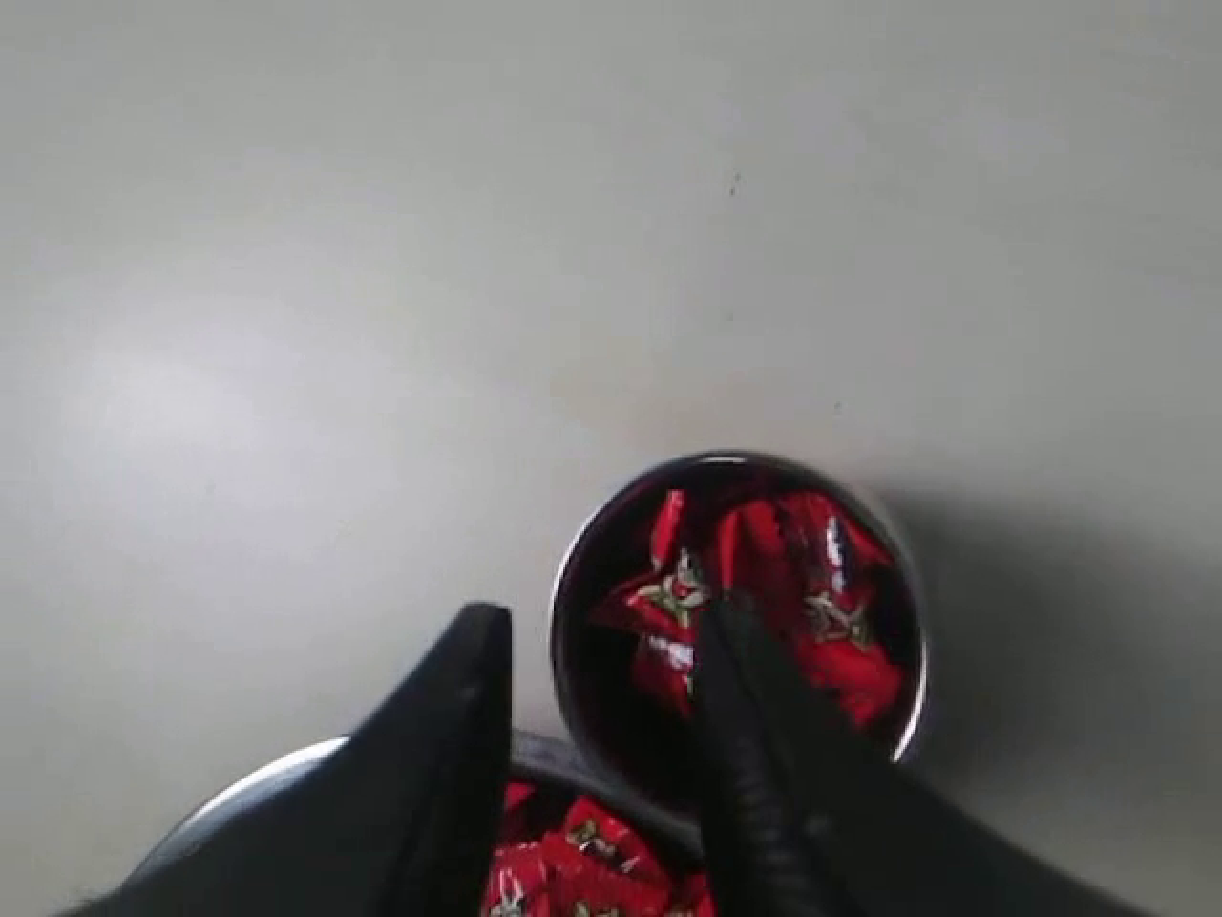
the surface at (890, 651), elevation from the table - 2.6 inches
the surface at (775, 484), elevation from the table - 2.8 inches
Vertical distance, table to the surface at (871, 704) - 2.7 inches
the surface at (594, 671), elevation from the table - 2.7 inches
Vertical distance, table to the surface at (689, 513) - 2.9 inches
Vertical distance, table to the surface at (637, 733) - 2.6 inches
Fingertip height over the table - 4.9 inches
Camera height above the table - 9.5 inches
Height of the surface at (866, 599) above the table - 2.7 inches
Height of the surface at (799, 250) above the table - 0.0 inches
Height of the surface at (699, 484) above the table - 2.9 inches
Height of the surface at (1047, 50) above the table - 0.0 inches
